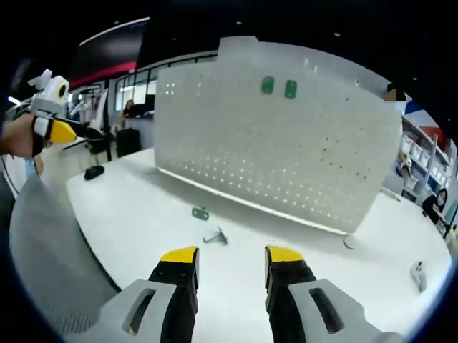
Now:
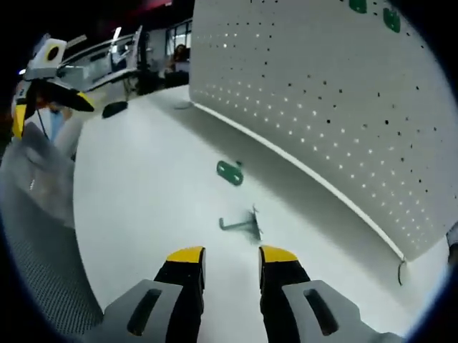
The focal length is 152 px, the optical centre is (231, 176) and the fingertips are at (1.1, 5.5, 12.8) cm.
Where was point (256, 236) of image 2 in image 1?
[224, 243]
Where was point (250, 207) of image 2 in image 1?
[216, 229]
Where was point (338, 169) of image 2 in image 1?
[283, 202]
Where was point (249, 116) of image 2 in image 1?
[206, 177]
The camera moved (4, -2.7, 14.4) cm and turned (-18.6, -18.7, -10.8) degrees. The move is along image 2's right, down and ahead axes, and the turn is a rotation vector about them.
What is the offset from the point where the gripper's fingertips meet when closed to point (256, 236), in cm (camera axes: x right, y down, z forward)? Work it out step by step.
In image 1: (224, 243)
Lens distortion: small
Without the rotation = (224, 243) rotated by (18.6, 18.7, 10.8) degrees = (266, 193)
Parallax in y = 193 - 236 = -43 px
Pixels from centre = 193 - 176 = 17 px
Depth = (focal length * move down - pixels from centre * move ahead) / parallax = (152 * (-2.7) - 17 * 14.4) / (-43) = (-410.4 - 244.8) / (-43) = -655.2 / (-43) = 15.2 cm
Right of the camera: about 2.6 cm
Down from the camera: about 6.3 cm
From the fingertips = (right, down, depth) - fingertips = (2.6, 6.3, 15.2) - (1.1, 5.5, 12.8) = (1.5, 0.8, 2.4) cm
Would the fingertips close on that exact spot? no
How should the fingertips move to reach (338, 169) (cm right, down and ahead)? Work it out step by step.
In image 1: (283, 202)
Lens distortion: too large to triangulate
Depth by eye: about 19.8 cm
Right of the camera: about 17.0 cm
Down from the camera: about -1.1 cm
From the fingertips = (right, down, depth) - fingertips = (17.0, -1.1, 19.8) - (1.1, 5.5, 12.8) = (15.9, -6.6, 7.0) cm
Would the fingertips close on that exact spot? no
